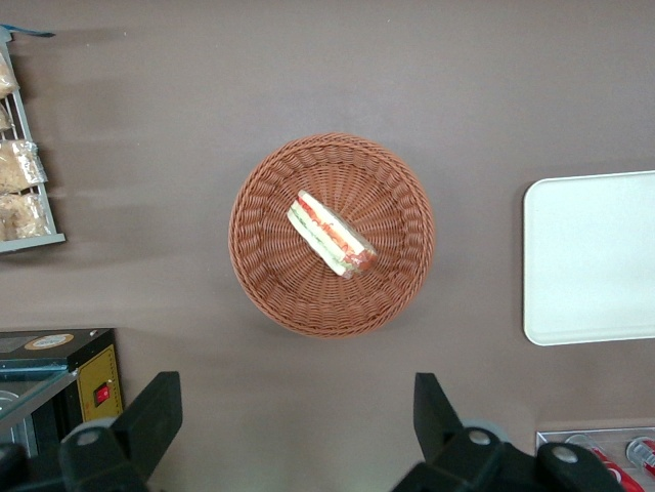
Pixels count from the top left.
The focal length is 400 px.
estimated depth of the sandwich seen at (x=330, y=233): 52.0 cm.
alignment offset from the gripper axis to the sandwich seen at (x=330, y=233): 1.4 cm to the right, 1.6 cm up.
